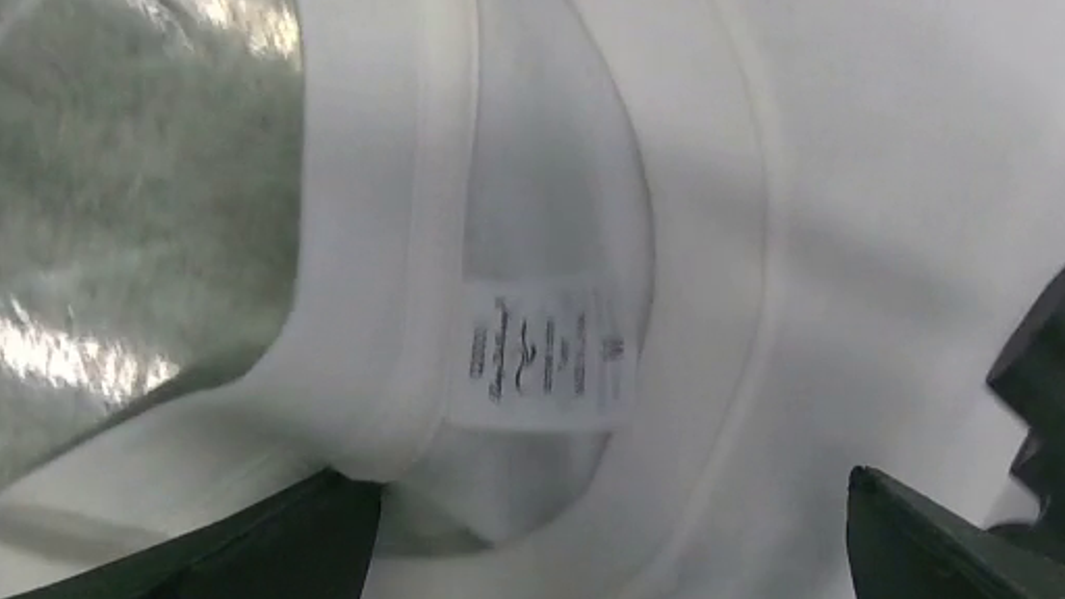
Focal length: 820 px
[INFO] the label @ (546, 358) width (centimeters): 3.5
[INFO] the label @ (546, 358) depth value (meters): 0.157
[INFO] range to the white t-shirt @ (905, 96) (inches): 6.5
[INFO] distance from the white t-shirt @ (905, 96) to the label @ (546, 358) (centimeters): 9.0
